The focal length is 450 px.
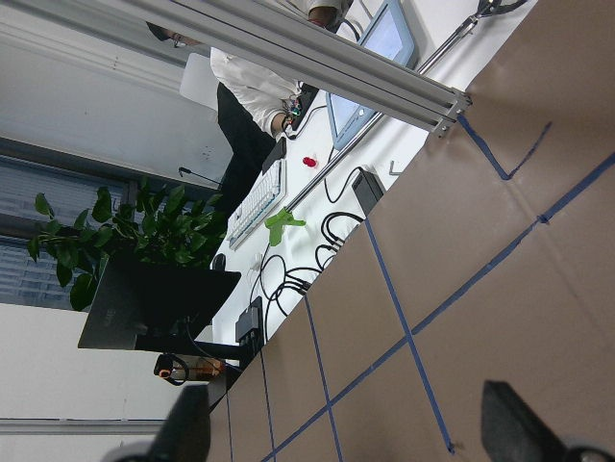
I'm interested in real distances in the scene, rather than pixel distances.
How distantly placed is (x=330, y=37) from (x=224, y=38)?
0.121 m

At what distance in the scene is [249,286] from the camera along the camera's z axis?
1.441 m

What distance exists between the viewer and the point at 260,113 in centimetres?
175.8

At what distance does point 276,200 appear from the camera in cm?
134.4

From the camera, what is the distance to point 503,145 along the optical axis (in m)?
0.564

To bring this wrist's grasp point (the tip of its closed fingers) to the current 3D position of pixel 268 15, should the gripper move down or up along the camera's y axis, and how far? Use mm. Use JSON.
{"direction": "up", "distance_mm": 293}

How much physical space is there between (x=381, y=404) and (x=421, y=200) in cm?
31.3

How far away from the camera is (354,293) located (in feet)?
2.588

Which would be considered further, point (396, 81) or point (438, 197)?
point (438, 197)

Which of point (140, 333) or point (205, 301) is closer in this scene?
point (205, 301)

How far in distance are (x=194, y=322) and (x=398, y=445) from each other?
775 mm

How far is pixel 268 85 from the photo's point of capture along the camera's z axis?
1646 mm

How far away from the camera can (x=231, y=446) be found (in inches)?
44.79

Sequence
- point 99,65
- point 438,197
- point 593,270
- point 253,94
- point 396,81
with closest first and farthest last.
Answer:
point 593,270 → point 396,81 → point 438,197 → point 253,94 → point 99,65

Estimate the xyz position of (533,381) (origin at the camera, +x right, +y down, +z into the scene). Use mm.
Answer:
(236, 159, 470)

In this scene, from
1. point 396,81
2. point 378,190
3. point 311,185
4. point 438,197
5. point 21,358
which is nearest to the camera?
point 396,81

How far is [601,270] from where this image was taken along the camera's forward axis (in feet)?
1.418

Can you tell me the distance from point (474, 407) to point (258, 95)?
1454 millimetres

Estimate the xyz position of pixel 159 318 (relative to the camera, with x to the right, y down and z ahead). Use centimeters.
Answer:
(-40.6, 23.5, 120.7)

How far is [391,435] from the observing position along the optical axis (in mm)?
641

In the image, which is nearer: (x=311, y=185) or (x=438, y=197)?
(x=438, y=197)

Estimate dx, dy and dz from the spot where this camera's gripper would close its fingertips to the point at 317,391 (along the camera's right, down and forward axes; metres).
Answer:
(0.003, 0.240, 0.672)

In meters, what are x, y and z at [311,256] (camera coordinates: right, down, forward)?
(0.006, 0.063, 1.109)

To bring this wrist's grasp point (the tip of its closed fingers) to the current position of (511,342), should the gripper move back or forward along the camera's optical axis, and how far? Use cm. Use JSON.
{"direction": "forward", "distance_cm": 34.1}

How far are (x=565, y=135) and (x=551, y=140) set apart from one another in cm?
1.7

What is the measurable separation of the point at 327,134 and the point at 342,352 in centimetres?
60.0

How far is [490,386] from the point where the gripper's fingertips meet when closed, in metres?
0.050
